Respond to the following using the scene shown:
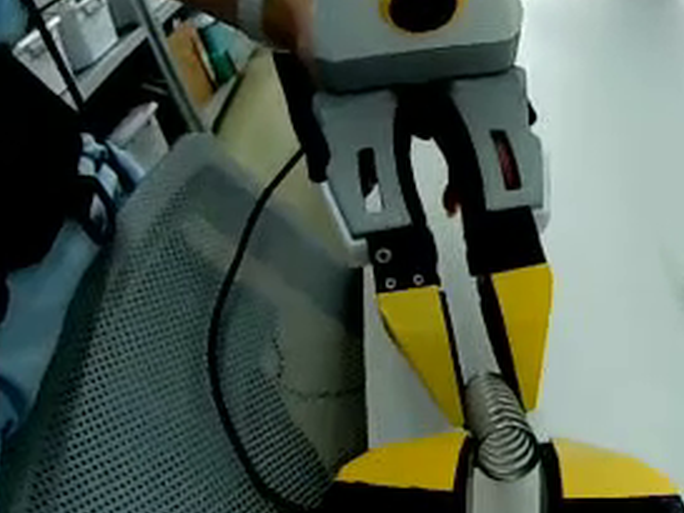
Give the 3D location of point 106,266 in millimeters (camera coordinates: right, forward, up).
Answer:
(-124, 259, -9)

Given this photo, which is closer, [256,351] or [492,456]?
[492,456]

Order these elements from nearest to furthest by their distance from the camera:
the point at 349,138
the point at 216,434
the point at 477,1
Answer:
the point at 477,1 < the point at 349,138 < the point at 216,434

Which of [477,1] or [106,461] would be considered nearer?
[477,1]

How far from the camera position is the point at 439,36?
167mm

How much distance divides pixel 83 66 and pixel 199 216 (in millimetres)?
1762

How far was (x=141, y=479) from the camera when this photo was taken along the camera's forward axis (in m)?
0.226

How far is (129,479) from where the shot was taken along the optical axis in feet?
0.726

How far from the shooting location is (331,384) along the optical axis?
0.343 metres

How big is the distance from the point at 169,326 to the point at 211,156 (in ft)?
0.366

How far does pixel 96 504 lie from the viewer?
0.202 m

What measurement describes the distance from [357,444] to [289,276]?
0.393 ft

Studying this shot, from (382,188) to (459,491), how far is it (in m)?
0.117

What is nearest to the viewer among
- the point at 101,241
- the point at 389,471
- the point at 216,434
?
the point at 389,471

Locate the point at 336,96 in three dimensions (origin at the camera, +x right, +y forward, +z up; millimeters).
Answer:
(-3, 198, 61)

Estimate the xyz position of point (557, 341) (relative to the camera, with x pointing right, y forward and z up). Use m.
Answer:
(0.119, 0.280, -0.051)

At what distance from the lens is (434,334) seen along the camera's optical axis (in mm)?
165

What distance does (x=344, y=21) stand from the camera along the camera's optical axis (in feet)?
0.535

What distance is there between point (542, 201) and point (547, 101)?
324 mm

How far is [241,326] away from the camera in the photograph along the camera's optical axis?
1.055 feet

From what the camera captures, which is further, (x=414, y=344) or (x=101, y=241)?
(x=101, y=241)

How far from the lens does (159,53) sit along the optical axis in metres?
1.994

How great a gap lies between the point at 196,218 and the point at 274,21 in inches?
5.03
